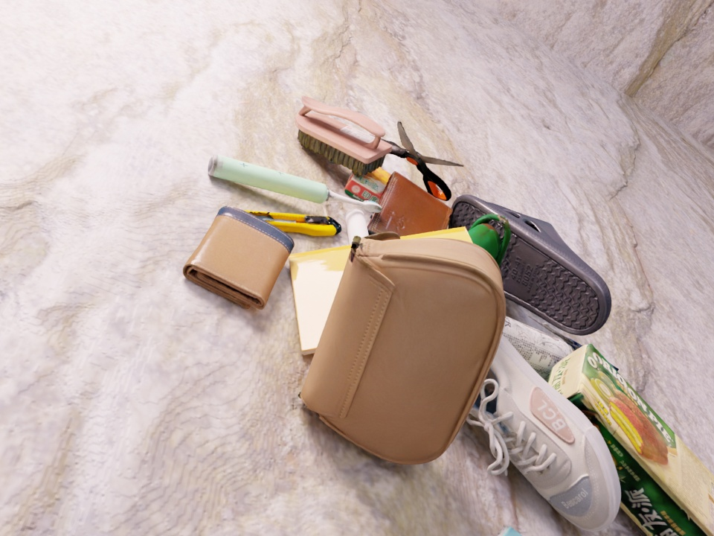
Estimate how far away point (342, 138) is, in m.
0.917
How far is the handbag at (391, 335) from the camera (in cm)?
60.0
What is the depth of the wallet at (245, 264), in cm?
70.2
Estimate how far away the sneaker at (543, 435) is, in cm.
68.7
